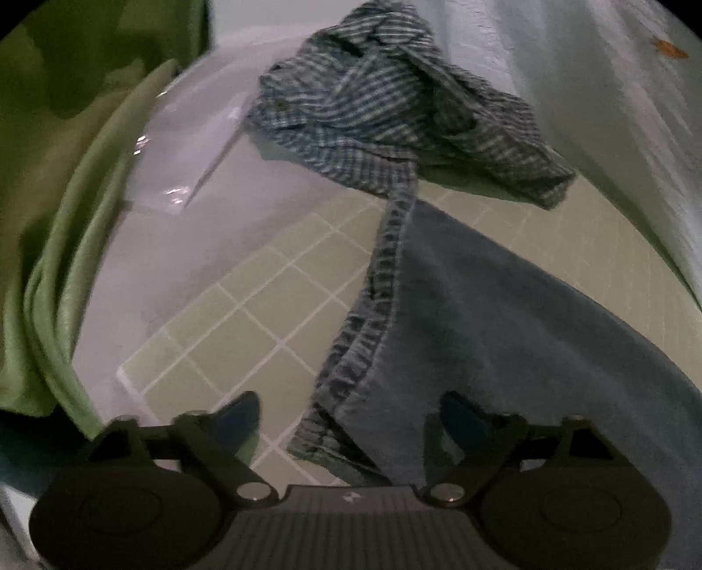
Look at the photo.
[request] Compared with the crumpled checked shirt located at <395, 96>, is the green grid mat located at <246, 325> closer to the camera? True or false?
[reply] true
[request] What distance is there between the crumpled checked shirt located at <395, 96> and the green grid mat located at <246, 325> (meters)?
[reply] approx 0.236 m
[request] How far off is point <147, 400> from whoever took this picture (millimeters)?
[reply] The depth is 160 mm.
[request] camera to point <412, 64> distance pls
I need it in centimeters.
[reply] 23.7 cm.
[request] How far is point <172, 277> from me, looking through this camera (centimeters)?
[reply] Estimated at 20.1 cm.
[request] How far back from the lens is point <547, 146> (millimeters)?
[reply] Its depth is about 430 mm.
